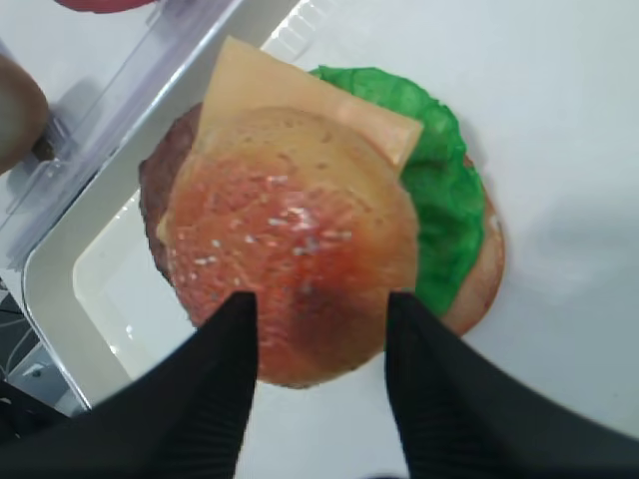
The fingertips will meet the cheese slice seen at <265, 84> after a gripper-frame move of two centimetres left, five centimetres up and eight centimetres forward.
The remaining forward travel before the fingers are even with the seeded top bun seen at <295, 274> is one centimetre.
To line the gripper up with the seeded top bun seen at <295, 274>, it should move one centimetre left and one centimetre up.
